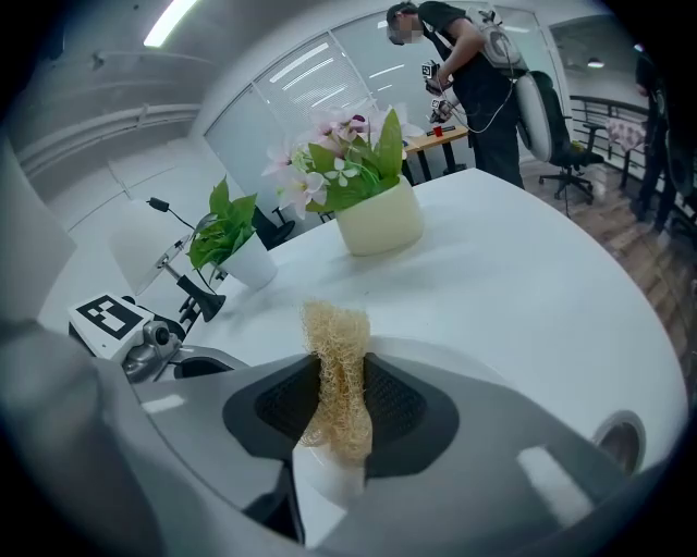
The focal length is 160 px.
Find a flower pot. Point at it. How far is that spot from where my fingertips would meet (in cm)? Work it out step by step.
Where the fingertips would meet: at (336, 351), depth ≈ 10.7 cm
Flower pot: at (388, 221), depth ≈ 19.6 cm
Ahead = object depth − fingertip depth = 19.6 − 10.7 = 8.9 cm
Right of the fingertips ≈ 5.8 cm
Down from the fingertips ≈ -11.9 cm
Distance = √(ahead² + right² + down²) = √(8.9² + 5.8² + (-11.9)²) = 16.0 cm
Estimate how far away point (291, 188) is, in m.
0.17
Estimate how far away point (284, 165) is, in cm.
17.6
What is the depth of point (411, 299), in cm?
15.3
